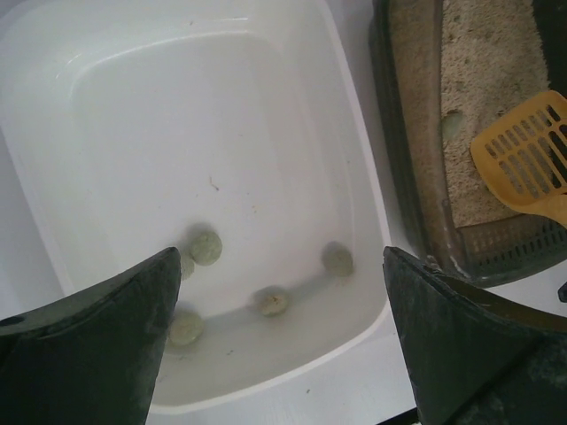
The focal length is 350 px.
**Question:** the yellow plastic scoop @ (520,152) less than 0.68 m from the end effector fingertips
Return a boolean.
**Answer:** True

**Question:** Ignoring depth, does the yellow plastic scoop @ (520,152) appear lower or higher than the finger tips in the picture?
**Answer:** Higher

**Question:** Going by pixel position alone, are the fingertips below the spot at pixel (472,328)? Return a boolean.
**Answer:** False

